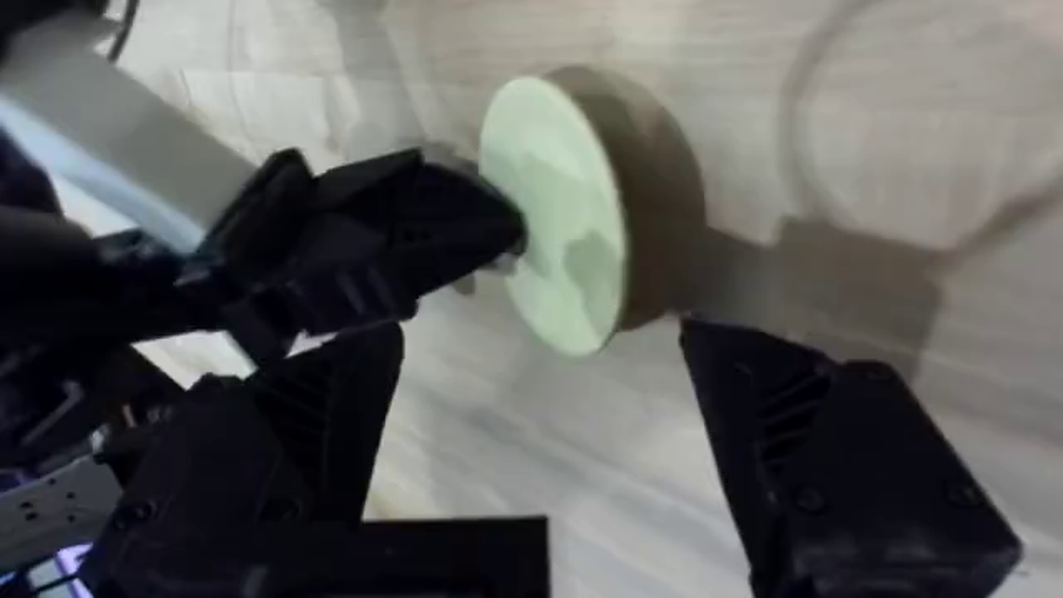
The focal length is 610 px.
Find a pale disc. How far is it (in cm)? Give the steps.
Pixel: (543, 158)
Edges: (527, 79), (589, 352)
Apparent size = √((589 − 527)² + (352 − 79)²) = 280 px
Real size ≈ 11.4 cm
Depth = focal length × real size / apparent size = 610 × 11.4 / 280 = 24.8 cm
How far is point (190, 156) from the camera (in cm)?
26.8
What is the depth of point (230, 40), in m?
0.42
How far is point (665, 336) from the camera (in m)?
0.26
